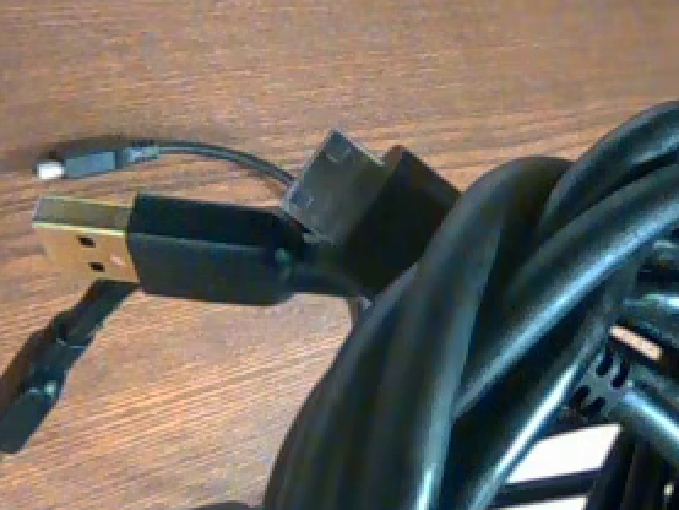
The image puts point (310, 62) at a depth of 41.1 cm.
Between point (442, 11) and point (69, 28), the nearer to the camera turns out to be point (69, 28).
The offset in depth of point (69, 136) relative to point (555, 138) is -13.9 cm.
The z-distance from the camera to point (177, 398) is 33.8 cm.
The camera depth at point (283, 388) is 36.2 cm.
